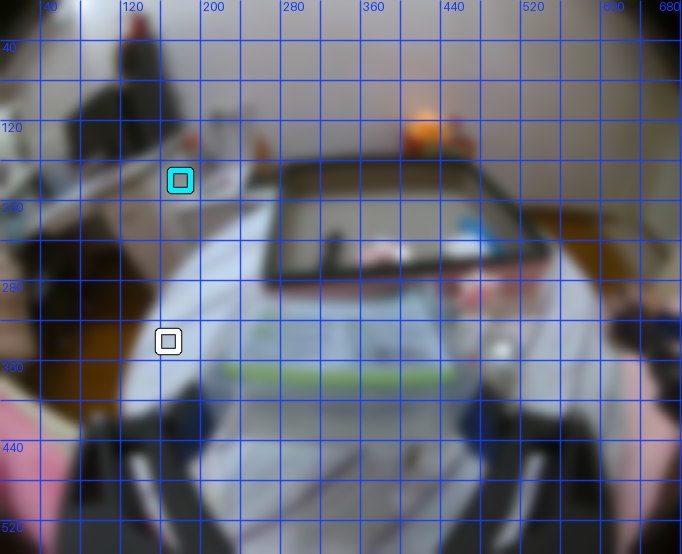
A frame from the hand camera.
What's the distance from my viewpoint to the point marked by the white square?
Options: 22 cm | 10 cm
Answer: 22 cm
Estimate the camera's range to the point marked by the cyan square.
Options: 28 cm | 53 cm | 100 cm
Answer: 100 cm
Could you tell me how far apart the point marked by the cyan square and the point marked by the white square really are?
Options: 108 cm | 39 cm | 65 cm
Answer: 108 cm
